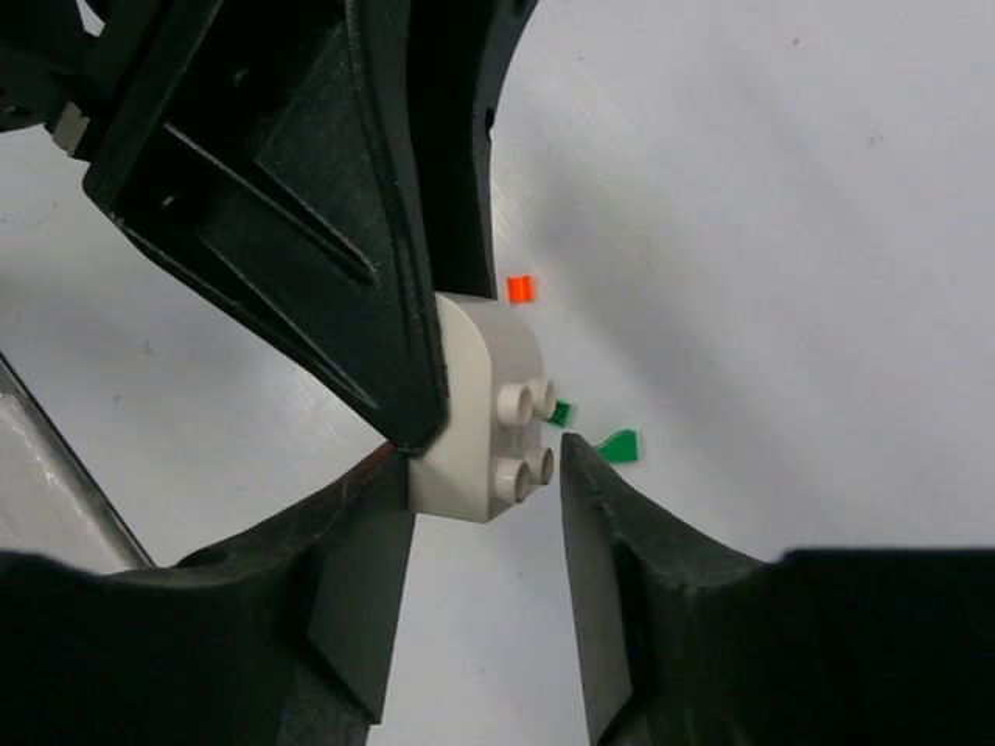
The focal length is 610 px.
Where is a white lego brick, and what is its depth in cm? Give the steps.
Position in the image: (488, 459)
Edge pixels: (473, 521), (506, 304)
Apparent span = sqrt((506 - 473)^2 + (521 - 304)^2) = 219 px
Actual span ≈ 4.9 cm
Depth = focal length * actual span / apparent span = 610 * 4.9 / 219 = 13.6 cm
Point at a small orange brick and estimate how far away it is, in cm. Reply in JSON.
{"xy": [520, 283], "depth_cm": 39.7}
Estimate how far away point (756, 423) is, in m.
0.396
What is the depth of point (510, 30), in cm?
16.2
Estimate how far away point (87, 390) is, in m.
0.411
